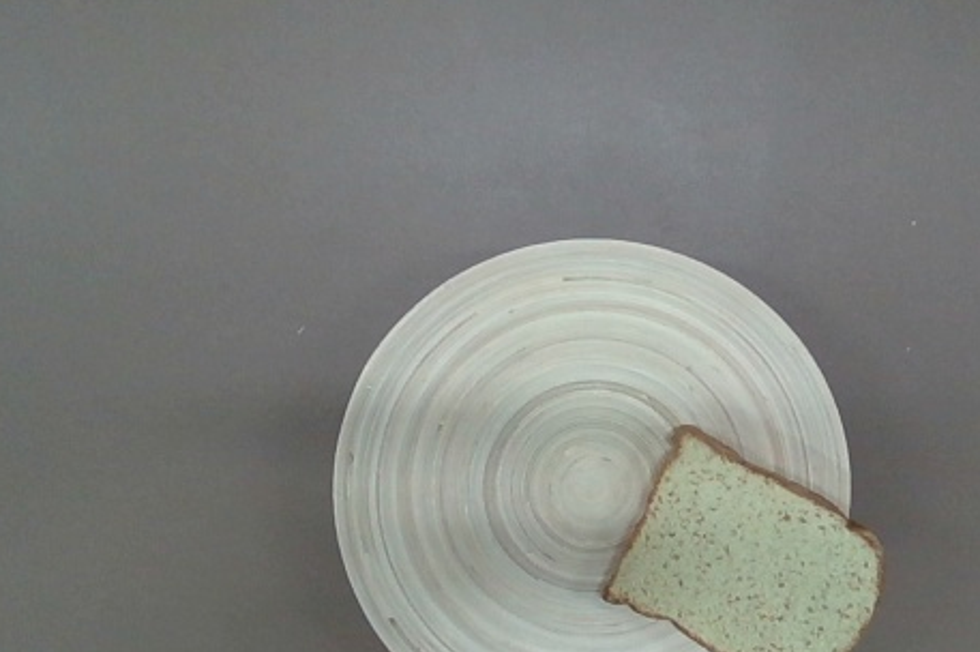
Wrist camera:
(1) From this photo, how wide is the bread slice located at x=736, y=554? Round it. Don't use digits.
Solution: Fourteen centimetres
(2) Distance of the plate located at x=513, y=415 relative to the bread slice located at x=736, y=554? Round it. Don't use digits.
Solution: Fifteen centimetres
